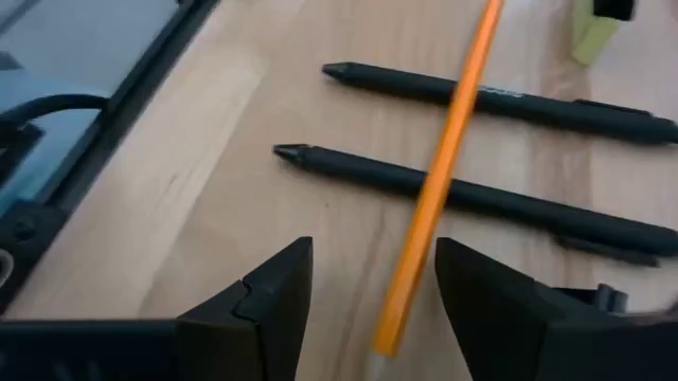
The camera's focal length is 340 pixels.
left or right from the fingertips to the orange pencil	right
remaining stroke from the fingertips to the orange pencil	1 centimeter
